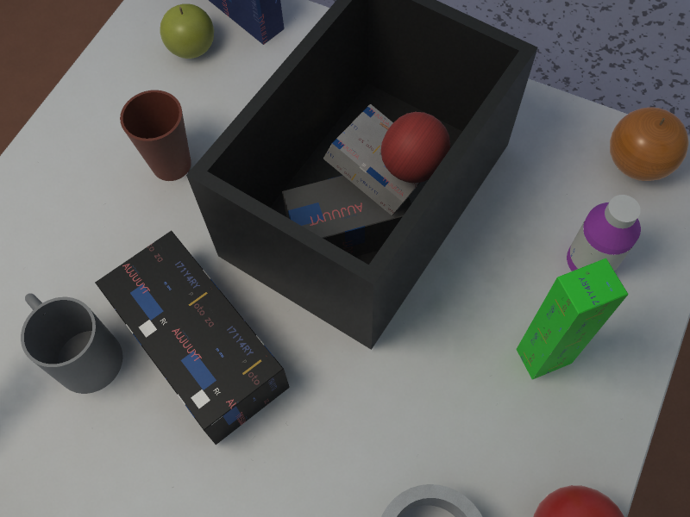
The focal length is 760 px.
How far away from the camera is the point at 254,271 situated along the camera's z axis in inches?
31.95

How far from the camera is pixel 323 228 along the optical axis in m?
0.777

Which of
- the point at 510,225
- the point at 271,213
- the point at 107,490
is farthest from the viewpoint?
the point at 510,225

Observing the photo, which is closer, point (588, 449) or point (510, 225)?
point (588, 449)

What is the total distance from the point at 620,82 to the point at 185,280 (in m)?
0.699

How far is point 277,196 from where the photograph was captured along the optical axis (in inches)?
34.13

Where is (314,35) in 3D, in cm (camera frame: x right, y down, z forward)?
(-3.0, -22.1, 75.6)

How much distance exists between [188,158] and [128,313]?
8.42 inches

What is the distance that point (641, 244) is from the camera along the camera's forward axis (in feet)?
2.752

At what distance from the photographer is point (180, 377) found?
0.717m

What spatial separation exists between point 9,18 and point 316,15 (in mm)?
1505

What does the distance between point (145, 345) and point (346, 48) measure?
1.239ft

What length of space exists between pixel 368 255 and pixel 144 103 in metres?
0.295

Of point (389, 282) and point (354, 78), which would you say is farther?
point (354, 78)

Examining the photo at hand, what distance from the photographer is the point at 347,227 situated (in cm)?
77.7

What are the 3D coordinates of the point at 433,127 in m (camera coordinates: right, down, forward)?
(0.083, -0.123, 0.715)

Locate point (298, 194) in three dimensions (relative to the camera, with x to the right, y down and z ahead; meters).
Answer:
(-0.048, -0.067, 0.795)

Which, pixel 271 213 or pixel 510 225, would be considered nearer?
pixel 271 213

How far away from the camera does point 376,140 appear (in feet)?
2.544

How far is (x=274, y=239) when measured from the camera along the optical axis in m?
0.692

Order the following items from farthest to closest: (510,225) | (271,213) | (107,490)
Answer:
(510,225)
(107,490)
(271,213)

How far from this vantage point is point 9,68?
81.17 inches

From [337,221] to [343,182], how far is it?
0.046 m
